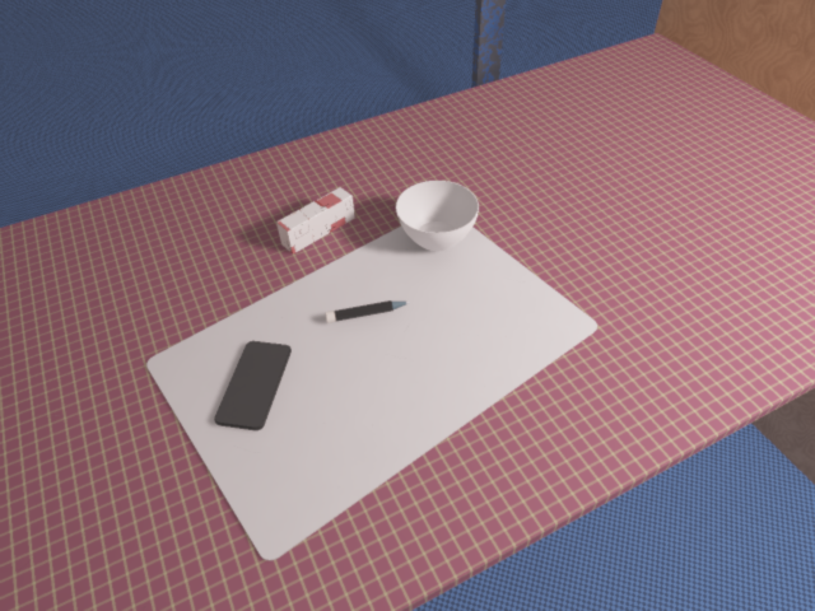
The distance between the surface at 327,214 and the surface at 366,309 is 23 centimetres.
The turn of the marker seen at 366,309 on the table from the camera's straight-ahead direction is 80°.
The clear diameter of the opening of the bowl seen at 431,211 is 14 centimetres.
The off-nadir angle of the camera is 42°.
